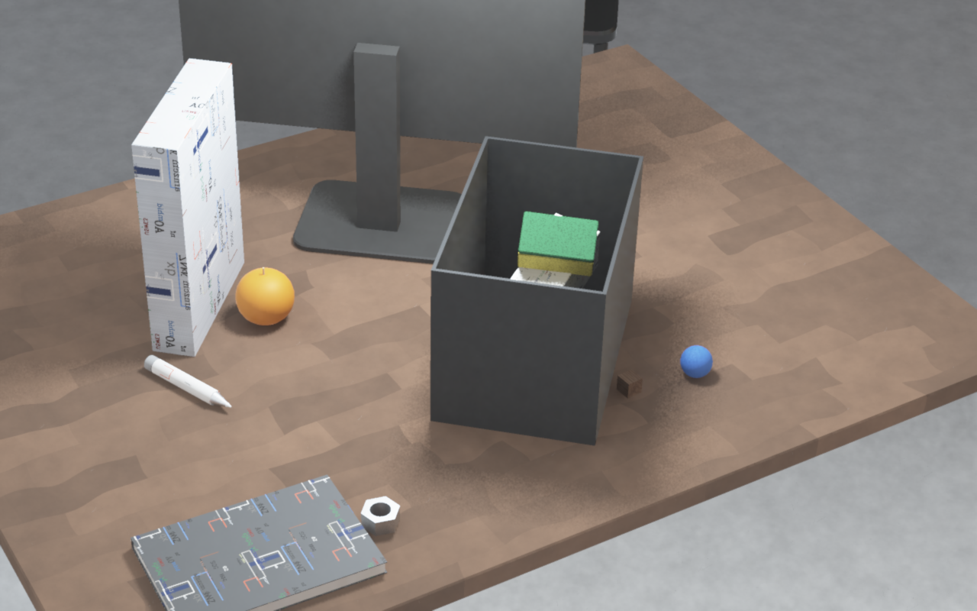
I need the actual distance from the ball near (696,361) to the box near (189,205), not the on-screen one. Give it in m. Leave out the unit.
0.64
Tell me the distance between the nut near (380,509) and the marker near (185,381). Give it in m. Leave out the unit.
0.33
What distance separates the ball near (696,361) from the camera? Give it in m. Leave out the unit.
2.33
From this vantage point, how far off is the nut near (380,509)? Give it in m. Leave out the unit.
2.14
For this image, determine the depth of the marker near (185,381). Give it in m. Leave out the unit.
2.30
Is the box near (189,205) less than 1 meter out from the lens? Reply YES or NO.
NO
